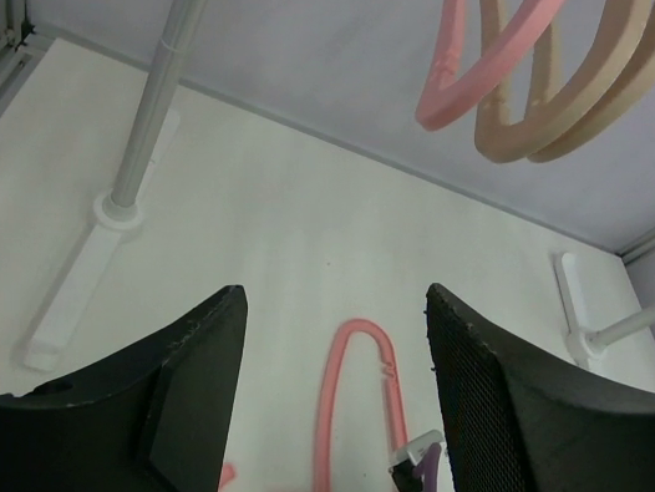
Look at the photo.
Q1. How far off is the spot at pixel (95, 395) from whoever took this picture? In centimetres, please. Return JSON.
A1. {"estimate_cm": 6.8}

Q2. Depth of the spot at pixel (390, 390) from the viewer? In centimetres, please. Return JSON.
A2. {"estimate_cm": 58.6}

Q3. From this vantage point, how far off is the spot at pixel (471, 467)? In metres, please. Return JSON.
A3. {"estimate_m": 0.100}

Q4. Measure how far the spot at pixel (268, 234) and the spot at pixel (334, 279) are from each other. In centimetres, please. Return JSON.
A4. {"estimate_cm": 10.5}

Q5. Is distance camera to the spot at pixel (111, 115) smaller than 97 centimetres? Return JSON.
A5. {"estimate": true}

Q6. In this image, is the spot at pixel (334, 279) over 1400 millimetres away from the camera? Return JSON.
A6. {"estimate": false}

